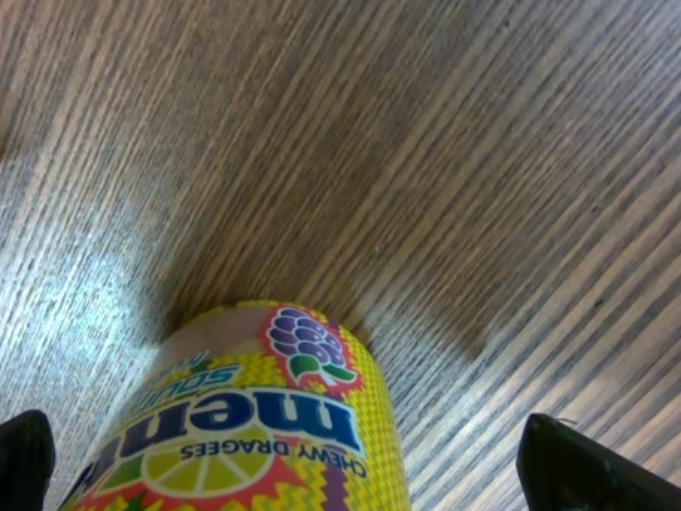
(1) Kindly provide the distance between the surface at (x=404, y=203) and the surface at (x=398, y=72). Answer in centimeters. Reply in plain English.
Solution: About 2.6cm, straight-line.
(2) the depth at the surface at (x=222, y=341)? Answer in centimeters. Reply in plain English.
Solution: Maybe 9.4cm.
(3) distance camera the surface at (x=398, y=72)
Answer in centimeters. Reply in plain English.
Solution: 9.5cm or so.
(4) Could you estimate how far the surface at (x=526, y=271) is from the camera? Answer in centimeters. Reply in plain English.
Solution: It's roughly 10.9cm from the lens.
(5) what is distance of the surface at (x=404, y=203) to the camera
Answer in centimeters. Reply in plain English.
Solution: Roughly 10.3cm from the viewpoint.
(6) What's the camera depth reading for the surface at (x=349, y=428)? Answer in centimeters. Reply in plain English.
Solution: I'd estimate 7.9cm.
